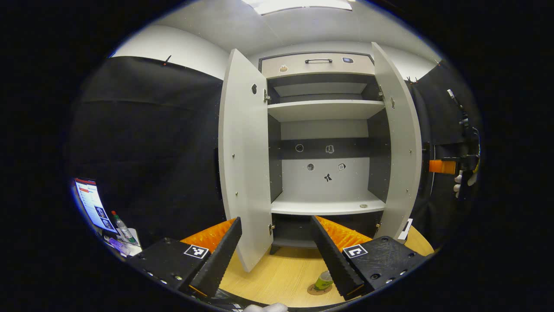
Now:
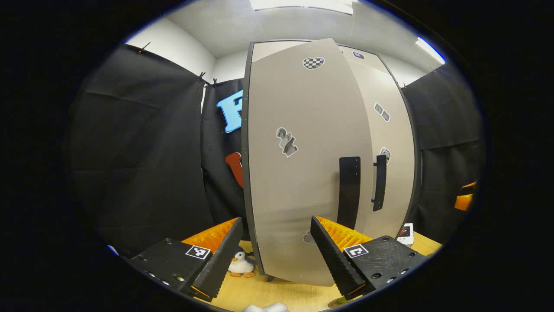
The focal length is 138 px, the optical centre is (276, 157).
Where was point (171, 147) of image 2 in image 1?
[207, 141]
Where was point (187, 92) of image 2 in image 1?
[217, 95]
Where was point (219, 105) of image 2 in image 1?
hidden
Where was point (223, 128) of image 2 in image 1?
hidden
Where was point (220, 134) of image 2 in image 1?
hidden
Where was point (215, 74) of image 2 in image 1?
hidden
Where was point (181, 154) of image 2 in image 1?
[215, 146]
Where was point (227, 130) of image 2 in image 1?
hidden
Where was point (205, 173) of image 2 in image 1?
hidden
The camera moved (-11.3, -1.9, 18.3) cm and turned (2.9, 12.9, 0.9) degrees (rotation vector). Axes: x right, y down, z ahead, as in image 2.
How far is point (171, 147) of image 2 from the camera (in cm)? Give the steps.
Match in image 1: (207, 141)
Lens distortion: too large to triangulate
Estimated depth ≈ 66.9 cm
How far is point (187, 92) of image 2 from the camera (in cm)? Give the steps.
Match in image 1: (217, 95)
Lens distortion: too large to triangulate
Estimated depth ≈ 76.2 cm
